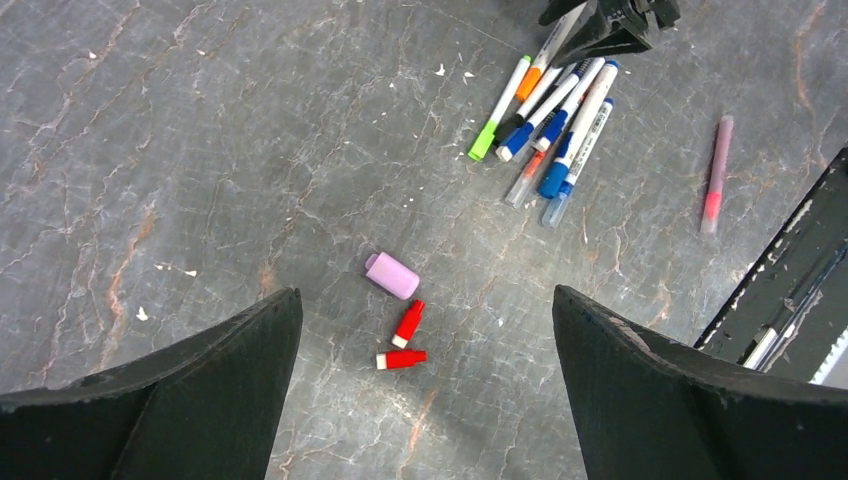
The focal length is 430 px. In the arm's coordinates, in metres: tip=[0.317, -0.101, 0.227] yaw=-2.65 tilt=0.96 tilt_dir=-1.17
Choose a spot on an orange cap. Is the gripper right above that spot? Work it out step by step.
Orange cap: pixel (534, 74)
Spot straight below the gripper: (395, 283)
Offset right in the picture ~ 0.125 m
Offset up in the picture ~ 0.185 m
Picture right, in the arm's axes = (cos(yaw), sin(yaw)) = (cos(-2.65), sin(-2.65)) = (-0.882, -0.472)
Picture up, in the arm's axes = (-sin(yaw), cos(yaw)) = (0.472, -0.882)
Move = offset right * picture right + offset up * picture up = 0.125 * (-0.882, -0.472) + 0.185 * (0.472, -0.882) = (-0.023, -0.222) m
New position = tip + move = (0.317, -0.101) + (-0.023, -0.222) = (0.294, -0.323) m
Distance to move = sqrt((-0.023)**2 + (-0.222)**2) = 0.223 m
Lined up (within 0.02 m)? 0.223 >= 0.02, so no
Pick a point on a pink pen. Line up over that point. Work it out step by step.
Pink pen: pixel (725, 125)
Spot straight below the gripper: (395, 283)
Offset right in the picture ~ 0.325 m
Offset up in the picture ~ 0.150 m
Picture right, in the arm's axes = (cos(yaw), sin(yaw)) = (cos(-2.65), sin(-2.65)) = (-0.882, -0.472)
Picture up, in the arm's axes = (-sin(yaw), cos(yaw)) = (0.472, -0.882)
Move = offset right * picture right + offset up * picture up = 0.325 * (-0.882, -0.472) + 0.150 * (0.472, -0.882) = (-0.216, -0.286) m
New position = tip + move = (0.317, -0.101) + (-0.216, -0.286) = (0.101, -0.387) m
Distance to move = sqrt((-0.216)**2 + (-0.286)**2) = 0.358 m
Already lined up (within 0.02 m)? 0.358 >= 0.02, so no
